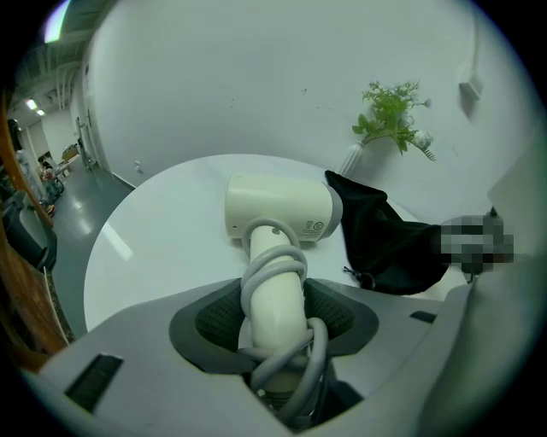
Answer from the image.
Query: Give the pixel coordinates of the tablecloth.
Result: not in the image
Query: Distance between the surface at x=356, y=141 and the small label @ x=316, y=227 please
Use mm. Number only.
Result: 371
